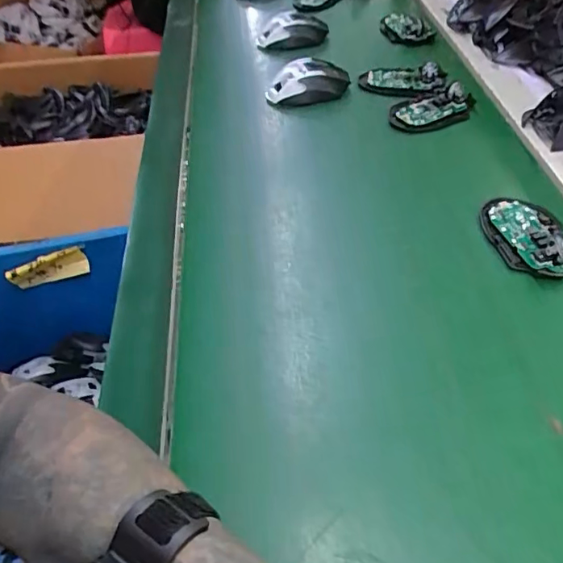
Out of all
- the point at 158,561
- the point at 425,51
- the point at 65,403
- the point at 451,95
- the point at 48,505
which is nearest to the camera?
the point at 158,561

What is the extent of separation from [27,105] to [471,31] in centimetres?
91.7

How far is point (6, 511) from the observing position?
0.294m

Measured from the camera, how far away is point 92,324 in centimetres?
91.0

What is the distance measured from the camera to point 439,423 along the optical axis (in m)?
0.376

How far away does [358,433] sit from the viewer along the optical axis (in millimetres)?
382

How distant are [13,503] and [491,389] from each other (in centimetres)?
32.2

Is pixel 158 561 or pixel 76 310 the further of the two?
pixel 76 310

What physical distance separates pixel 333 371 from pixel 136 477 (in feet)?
0.580

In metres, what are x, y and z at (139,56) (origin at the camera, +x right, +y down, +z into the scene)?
(-0.312, -0.492, 1.149)

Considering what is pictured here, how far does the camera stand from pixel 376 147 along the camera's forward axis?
67.0cm

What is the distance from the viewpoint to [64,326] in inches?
35.36

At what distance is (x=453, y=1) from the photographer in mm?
888

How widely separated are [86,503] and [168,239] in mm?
314

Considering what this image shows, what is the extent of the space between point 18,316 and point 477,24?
2.860 ft

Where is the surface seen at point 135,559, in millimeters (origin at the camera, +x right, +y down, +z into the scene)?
(-72, 138, 261)

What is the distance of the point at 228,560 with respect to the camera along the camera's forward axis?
0.260 m

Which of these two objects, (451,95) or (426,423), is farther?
(451,95)

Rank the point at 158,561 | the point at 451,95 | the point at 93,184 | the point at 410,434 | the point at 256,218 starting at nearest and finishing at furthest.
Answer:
the point at 158,561 < the point at 410,434 < the point at 256,218 < the point at 451,95 < the point at 93,184

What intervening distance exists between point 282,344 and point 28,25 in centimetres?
175.5

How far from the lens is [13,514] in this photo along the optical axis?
11.51 inches

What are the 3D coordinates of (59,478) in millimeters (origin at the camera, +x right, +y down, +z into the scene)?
(-121, 108, 287)
